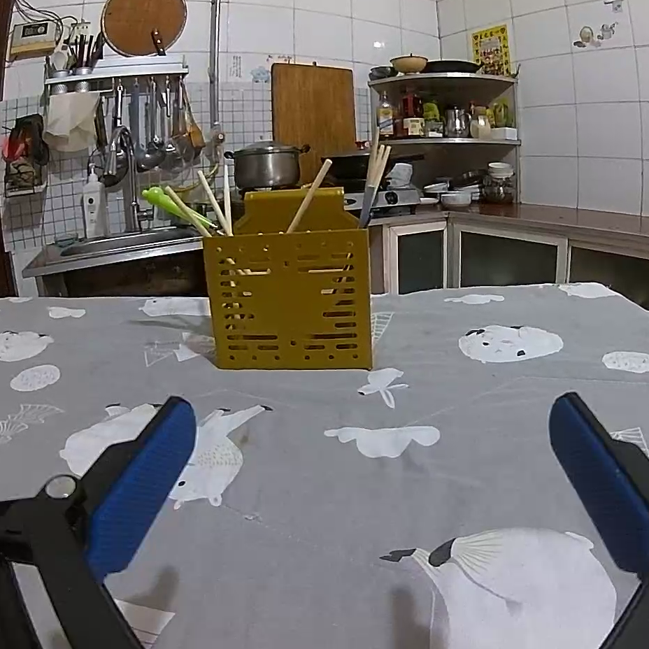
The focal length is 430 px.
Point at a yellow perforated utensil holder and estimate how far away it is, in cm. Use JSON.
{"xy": [289, 298], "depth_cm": 38.6}
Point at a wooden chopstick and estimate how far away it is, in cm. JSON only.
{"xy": [308, 203], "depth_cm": 40.6}
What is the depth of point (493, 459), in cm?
25.5
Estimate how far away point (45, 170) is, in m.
1.289
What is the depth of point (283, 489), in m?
0.232
